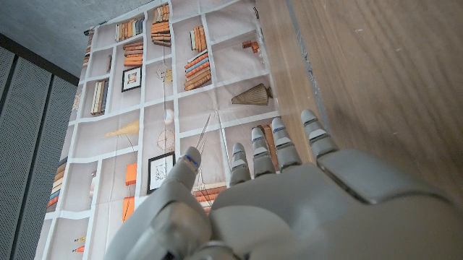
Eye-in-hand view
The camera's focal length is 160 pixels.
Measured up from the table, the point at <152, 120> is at 17.5 in.
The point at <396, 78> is 0.0 in above the table.
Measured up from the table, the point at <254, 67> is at 2.1 in.
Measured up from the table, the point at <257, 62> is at 1.5 in.
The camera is 4.1 in above the table.
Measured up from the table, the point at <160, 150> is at 16.2 in.
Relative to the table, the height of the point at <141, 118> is 19.4 in.
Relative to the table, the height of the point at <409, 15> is 0.0 in.
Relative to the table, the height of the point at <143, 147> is 18.7 in.
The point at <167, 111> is 15.3 in above the table.
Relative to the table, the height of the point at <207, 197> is 10.0 in.
